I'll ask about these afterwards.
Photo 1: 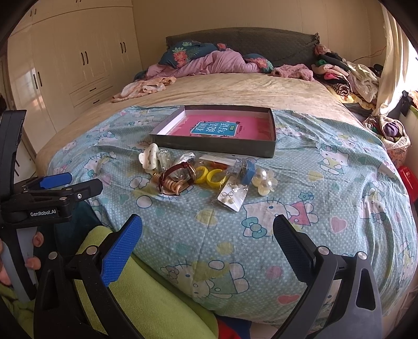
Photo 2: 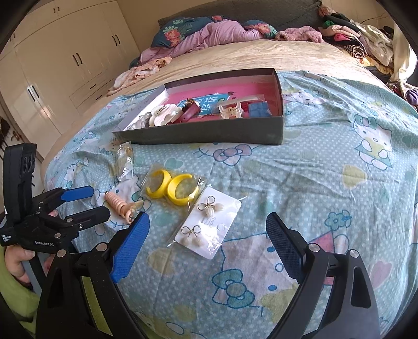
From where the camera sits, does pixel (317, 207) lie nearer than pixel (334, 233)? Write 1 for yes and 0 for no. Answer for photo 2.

0

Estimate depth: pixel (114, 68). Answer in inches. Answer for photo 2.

73.0 inches.

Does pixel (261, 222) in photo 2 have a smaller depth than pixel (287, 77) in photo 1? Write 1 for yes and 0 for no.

1

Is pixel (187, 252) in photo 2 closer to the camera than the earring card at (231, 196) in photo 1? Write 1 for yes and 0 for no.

1

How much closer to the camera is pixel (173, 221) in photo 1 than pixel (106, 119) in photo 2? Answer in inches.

8.7 inches.

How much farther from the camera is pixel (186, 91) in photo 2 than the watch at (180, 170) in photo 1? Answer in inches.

3.6 inches.

